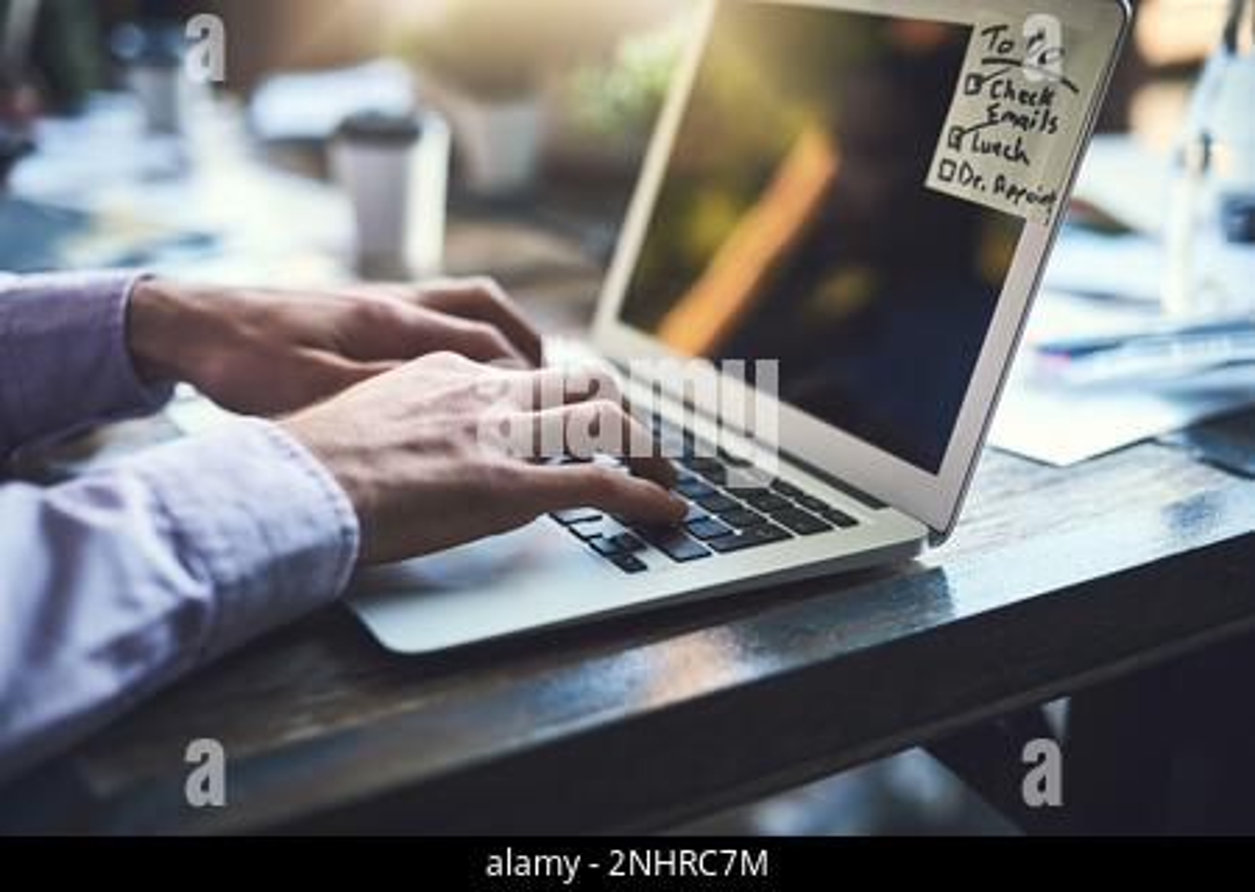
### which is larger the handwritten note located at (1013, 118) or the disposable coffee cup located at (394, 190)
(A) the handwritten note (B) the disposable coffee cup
B

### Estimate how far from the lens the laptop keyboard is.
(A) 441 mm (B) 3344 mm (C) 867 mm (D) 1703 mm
C

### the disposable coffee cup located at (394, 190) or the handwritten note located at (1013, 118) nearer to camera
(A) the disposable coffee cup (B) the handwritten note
B

